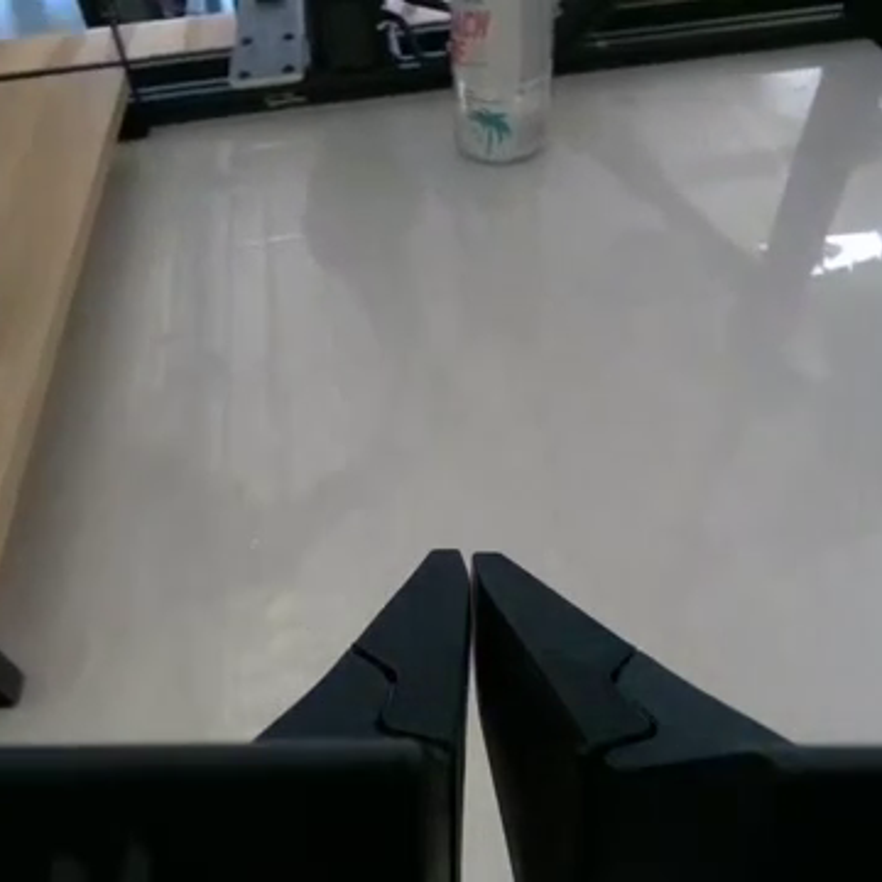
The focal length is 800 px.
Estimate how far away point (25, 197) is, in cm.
40.6
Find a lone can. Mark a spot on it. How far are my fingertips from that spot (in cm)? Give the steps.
Where the fingertips would meet: pixel (465, 587), depth ≈ 11.0 cm
Lone can: pixel (501, 79), depth ≈ 43.4 cm
Forward = object depth − fingertip depth = 43.4 − 11.0 = 32.4 cm
Right of the fingertips ≈ 5.0 cm
Down from the fingertips ≈ -22.2 cm
Distance = √(forward² + right² + down²) = √(32.4² + 5.0² + (-22.2)²) = 39.6 cm
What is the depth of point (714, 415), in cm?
34.0
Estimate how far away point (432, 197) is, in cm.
46.0
